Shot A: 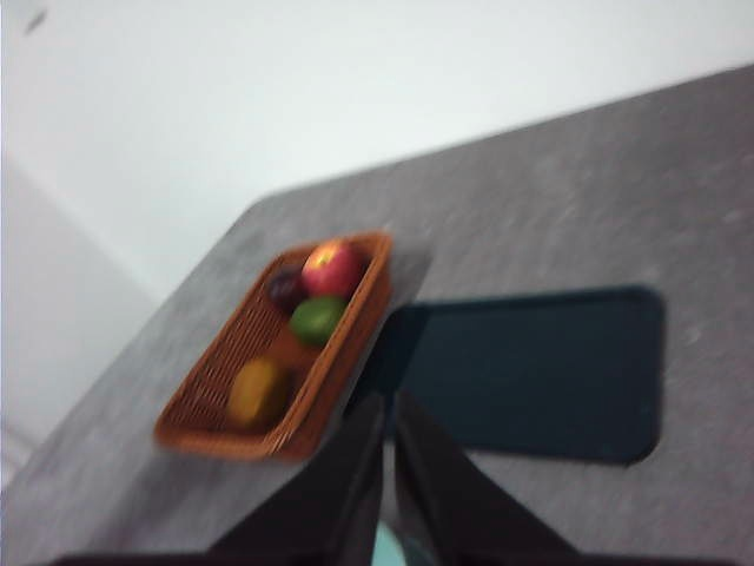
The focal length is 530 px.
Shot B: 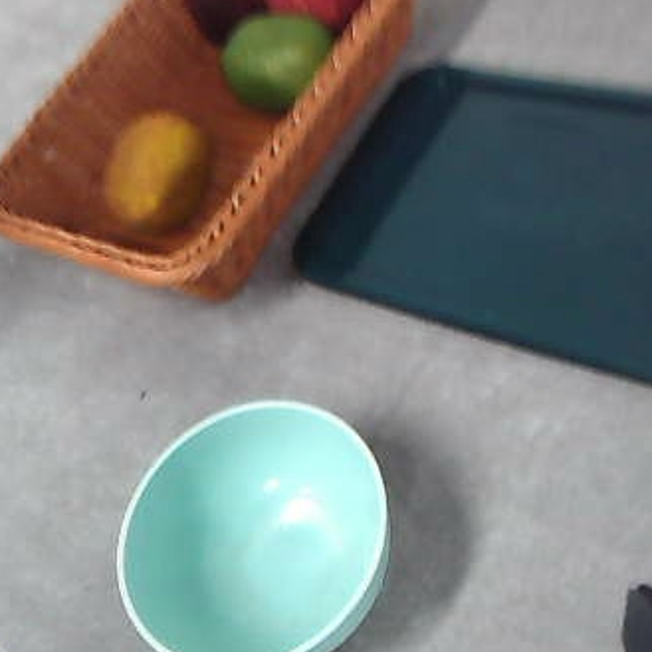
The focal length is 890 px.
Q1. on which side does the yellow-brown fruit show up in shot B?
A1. left

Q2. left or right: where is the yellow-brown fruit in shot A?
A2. left

